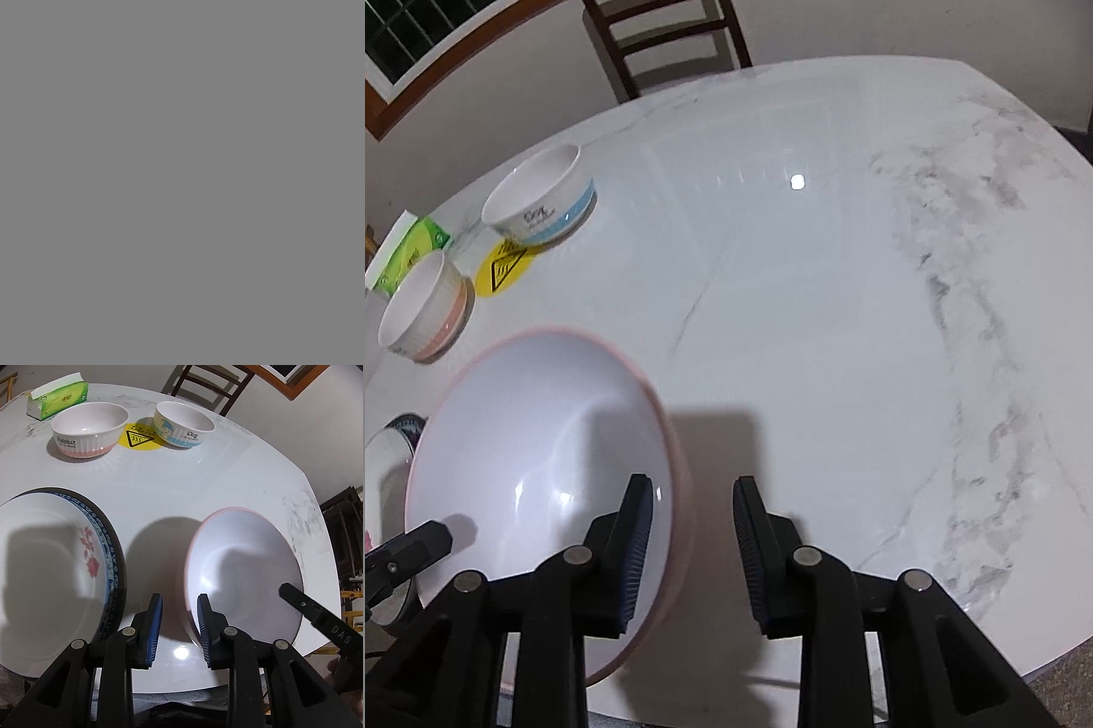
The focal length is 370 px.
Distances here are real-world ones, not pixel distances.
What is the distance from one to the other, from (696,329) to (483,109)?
1.187 meters

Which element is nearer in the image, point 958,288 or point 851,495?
point 851,495

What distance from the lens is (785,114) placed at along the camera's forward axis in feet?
1.096

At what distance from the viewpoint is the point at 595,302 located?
0.261m

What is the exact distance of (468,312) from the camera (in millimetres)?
311

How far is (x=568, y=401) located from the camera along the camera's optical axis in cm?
16.8

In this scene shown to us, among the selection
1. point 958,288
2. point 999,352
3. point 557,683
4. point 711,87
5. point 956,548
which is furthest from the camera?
point 711,87

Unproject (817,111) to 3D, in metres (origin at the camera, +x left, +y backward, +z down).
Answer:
(-0.103, -0.327, -0.275)

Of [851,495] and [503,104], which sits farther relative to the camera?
[503,104]

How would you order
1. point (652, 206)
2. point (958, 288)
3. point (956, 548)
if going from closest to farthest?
point (956, 548) < point (958, 288) < point (652, 206)

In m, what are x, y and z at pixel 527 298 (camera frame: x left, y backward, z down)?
(0.175, -0.288, -0.060)

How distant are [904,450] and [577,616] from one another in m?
0.162

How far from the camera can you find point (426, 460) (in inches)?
5.28

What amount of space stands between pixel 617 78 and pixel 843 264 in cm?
105.7

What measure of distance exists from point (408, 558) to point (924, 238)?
347 mm

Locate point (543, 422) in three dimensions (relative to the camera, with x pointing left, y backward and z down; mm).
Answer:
(94, -170, 29)

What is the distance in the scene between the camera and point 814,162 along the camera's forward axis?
281 millimetres

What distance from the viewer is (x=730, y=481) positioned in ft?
0.591

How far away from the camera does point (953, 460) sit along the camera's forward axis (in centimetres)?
15.8

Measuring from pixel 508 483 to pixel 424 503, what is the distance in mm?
50

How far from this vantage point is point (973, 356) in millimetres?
178

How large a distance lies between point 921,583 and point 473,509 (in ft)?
0.652

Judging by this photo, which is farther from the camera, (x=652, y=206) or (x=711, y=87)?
(x=711, y=87)
